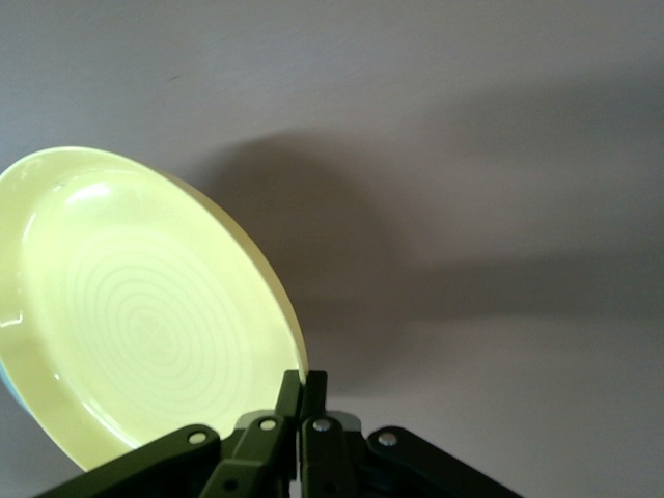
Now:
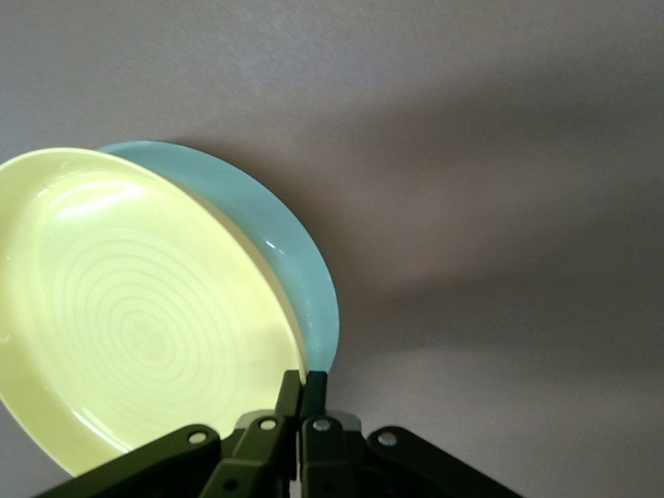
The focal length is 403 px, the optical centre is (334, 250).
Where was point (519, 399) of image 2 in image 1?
hidden
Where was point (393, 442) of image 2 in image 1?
on the gripper
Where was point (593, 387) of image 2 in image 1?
hidden
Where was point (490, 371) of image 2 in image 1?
hidden
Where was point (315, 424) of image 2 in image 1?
on the gripper
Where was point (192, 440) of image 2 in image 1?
on the gripper
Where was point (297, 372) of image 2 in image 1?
on the gripper
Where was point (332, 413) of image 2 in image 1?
on the gripper
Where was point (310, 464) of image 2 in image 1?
on the gripper
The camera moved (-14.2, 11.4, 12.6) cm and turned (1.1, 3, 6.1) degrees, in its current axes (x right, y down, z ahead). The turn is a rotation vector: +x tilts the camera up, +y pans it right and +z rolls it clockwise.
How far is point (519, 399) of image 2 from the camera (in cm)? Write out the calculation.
Match in image 1: hidden, so can't triangulate
Estimated depth: about 20.8 cm
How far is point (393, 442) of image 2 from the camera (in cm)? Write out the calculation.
Match in image 1: it moves with the camera, so can't triangulate
Estimated depth: about 10.7 cm
